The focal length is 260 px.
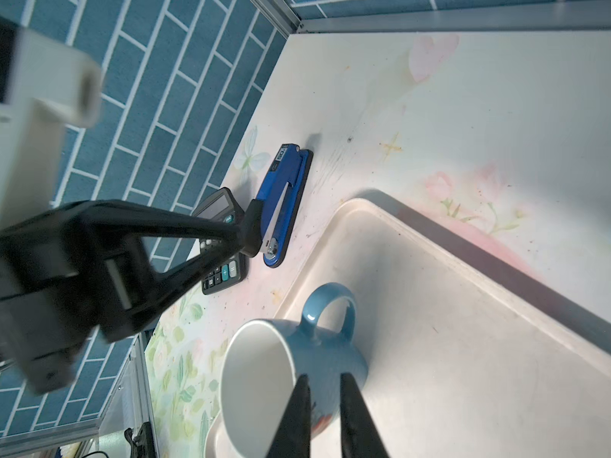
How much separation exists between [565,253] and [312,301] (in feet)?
0.551

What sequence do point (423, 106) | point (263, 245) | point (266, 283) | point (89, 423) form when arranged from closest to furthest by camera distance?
point (423, 106)
point (263, 245)
point (266, 283)
point (89, 423)

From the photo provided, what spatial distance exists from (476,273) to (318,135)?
0.257m

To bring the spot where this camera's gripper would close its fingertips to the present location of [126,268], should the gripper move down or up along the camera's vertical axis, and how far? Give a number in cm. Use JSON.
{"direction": "up", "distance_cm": 3.4}

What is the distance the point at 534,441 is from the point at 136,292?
248mm

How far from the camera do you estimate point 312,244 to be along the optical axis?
1.039 feet

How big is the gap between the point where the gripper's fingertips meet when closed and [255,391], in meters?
0.136

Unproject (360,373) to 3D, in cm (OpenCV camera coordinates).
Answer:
(4.7, 11.5, 21.3)

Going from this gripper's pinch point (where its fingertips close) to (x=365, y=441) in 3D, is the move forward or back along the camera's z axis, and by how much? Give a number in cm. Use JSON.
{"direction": "back", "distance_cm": 3.1}

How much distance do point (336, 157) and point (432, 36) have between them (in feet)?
0.498

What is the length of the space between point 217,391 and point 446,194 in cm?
39.1

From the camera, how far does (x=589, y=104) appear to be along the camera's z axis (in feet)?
0.550

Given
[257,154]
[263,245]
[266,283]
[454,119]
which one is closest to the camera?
[454,119]

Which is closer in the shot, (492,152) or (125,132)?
(492,152)

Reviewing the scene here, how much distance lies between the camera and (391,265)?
9.26 inches

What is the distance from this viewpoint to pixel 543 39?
0.197 metres

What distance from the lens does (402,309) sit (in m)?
0.218

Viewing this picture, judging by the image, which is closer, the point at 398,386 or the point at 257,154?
the point at 398,386

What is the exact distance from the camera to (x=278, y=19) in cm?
49.8

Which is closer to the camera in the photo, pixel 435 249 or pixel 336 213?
pixel 435 249

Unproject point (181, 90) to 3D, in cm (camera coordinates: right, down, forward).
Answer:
(-22.1, -23.4, 49.2)

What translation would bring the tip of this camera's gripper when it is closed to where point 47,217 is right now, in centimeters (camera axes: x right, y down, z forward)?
(-12.0, -5.9, 3.2)

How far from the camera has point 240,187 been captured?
0.477 m

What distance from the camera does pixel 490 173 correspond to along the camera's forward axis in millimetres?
199

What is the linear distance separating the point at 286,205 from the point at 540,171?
10.60 inches

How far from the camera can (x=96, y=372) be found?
64.9 centimetres

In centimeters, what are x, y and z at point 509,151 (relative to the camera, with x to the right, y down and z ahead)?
(16.0, -5.6, 19.4)
